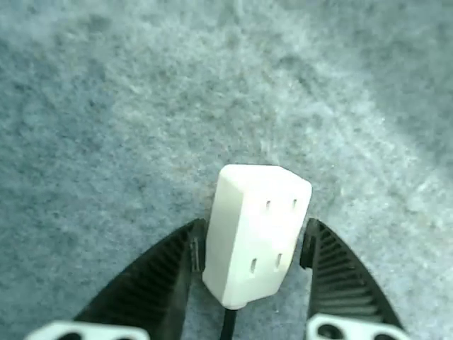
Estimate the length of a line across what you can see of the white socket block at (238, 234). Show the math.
Actual size ~ 3.3 cm
Edge pixels: (208, 228), (295, 246)
Size in pixels = sqrt((295 - 208)**2 + (246 - 228)**2) = 89 px
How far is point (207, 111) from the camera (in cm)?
12.2
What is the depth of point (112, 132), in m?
0.121
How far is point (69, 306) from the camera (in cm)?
13.2
